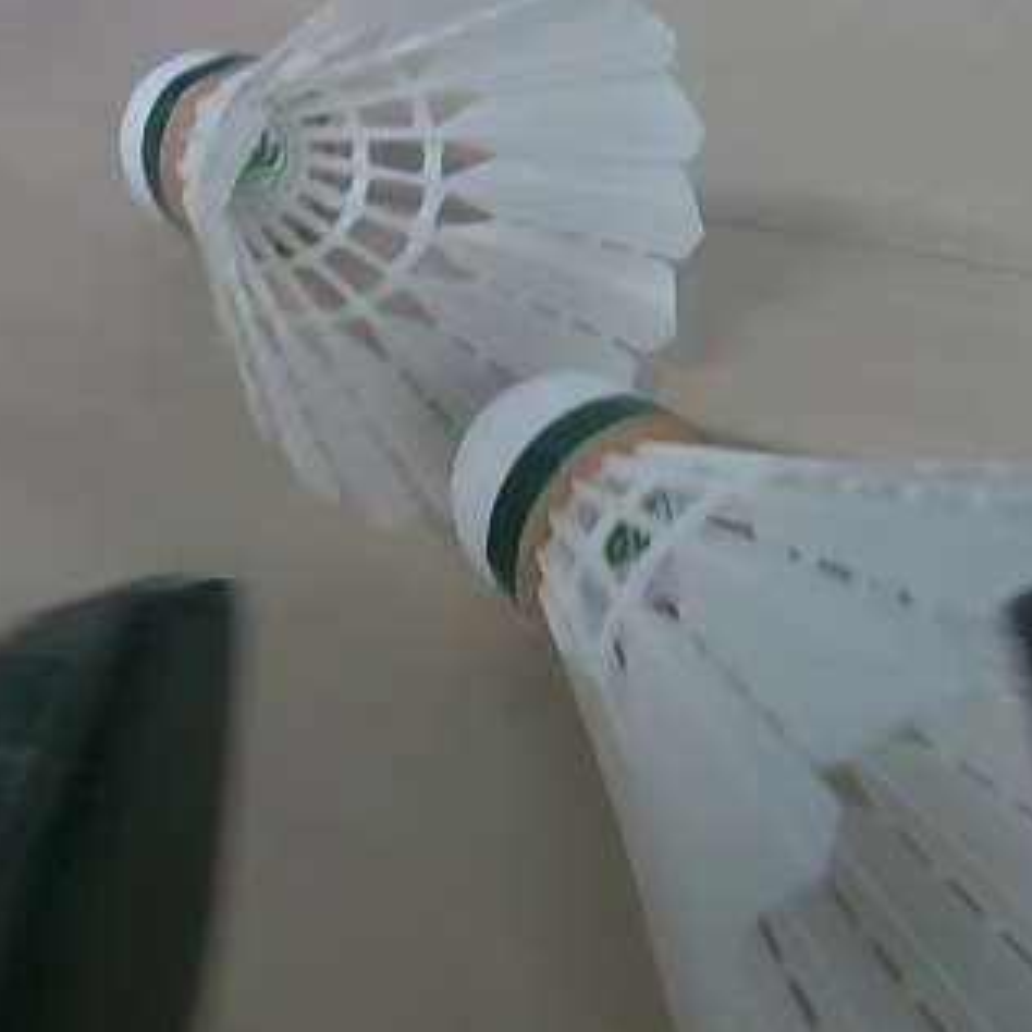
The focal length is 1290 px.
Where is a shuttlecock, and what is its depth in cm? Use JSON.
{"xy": [435, 197], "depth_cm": 16.3}
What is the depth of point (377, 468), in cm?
15.4
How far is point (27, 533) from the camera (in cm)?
15.0
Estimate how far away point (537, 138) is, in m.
0.161
